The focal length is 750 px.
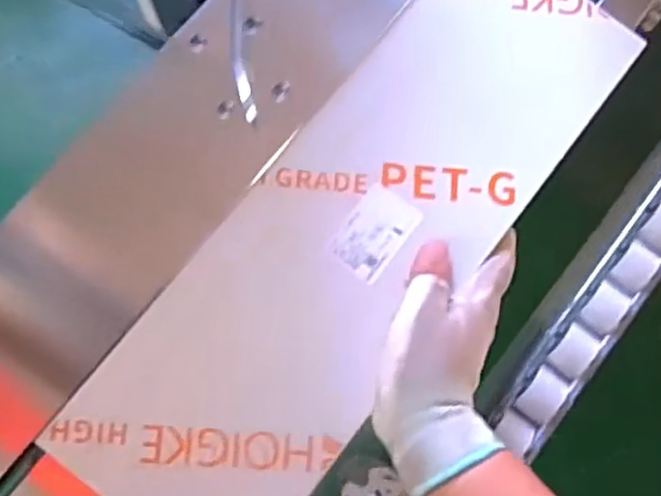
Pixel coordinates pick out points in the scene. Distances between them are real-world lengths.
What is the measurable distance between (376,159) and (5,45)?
125.8 cm

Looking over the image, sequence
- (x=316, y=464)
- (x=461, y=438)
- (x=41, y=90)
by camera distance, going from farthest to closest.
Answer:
(x=41, y=90) > (x=316, y=464) > (x=461, y=438)

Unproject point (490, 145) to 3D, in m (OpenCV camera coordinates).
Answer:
(0.112, -0.071, 0.518)

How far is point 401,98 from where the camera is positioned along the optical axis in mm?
519

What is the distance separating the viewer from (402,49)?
52.3 cm

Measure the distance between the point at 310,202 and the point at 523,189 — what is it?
146 mm

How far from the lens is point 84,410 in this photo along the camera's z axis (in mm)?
480

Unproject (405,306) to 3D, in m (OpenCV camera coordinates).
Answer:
(0.047, 0.036, 0.459)

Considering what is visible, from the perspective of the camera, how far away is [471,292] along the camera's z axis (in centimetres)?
47.4

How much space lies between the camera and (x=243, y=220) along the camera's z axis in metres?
0.498

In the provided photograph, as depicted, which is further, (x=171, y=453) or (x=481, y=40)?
(x=481, y=40)

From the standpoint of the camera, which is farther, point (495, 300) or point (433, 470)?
point (495, 300)

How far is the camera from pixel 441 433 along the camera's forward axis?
0.426 meters

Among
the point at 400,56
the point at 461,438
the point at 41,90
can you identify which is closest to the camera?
the point at 461,438

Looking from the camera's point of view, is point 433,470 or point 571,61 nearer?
point 433,470

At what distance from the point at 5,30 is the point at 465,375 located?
137.1 centimetres

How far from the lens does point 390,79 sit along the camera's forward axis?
20.46 inches

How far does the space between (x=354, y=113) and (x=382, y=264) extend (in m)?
0.107

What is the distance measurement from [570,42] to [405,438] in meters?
0.307

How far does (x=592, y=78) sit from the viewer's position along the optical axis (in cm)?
52.6

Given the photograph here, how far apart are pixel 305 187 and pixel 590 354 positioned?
22.9cm

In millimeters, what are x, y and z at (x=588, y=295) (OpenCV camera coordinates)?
(184, 34, 525)

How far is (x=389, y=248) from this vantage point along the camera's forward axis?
499mm
